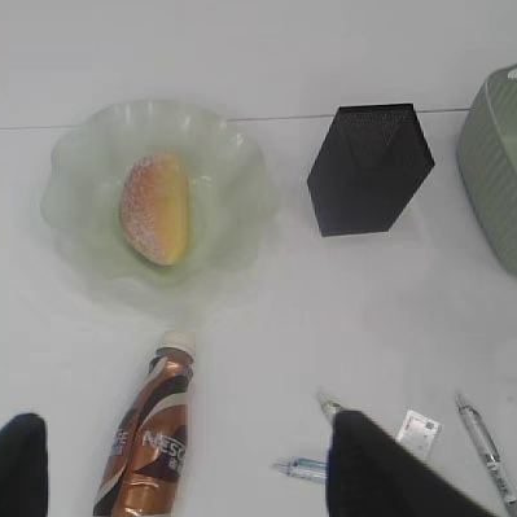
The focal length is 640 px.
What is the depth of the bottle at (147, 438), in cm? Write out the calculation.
Real size ≈ 5.5 cm
Endpoints: (117, 430), (185, 450)
Apparent size = √((185 − 117)² + (450 − 430)²) = 71 px
Distance = focal length × real size / apparent size = 640 × 5.5 / 71 = 49.6 cm
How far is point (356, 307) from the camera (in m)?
0.61
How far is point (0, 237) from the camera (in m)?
0.62
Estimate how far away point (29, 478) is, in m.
0.10
